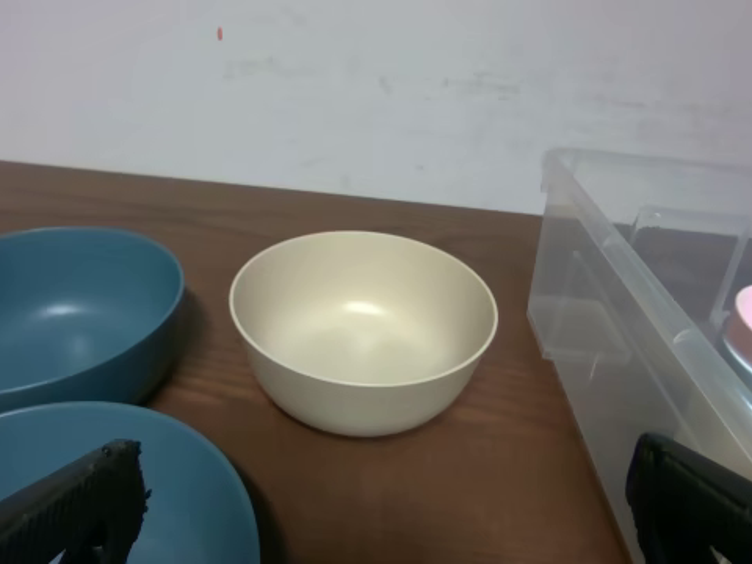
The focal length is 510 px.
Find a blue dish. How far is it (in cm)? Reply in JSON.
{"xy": [22, 321], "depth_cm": 35.7}
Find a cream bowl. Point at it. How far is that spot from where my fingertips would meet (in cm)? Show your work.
Where the fingertips would meet: at (372, 463), depth ≈ 9.5 cm
Cream bowl: at (364, 312), depth ≈ 40.0 cm
Forward = object depth − fingertip depth = 40.0 − 9.5 = 30.5 cm
Right of the fingertips ≈ -0.9 cm
Down from the fingertips ≈ -1.1 cm
Total distance = √(forward² + right² + down²) = √(30.5² + (-0.9)² + (-1.1)²) = 30.5 cm
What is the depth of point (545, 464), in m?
0.30
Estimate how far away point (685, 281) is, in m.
0.43
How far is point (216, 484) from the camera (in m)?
0.21
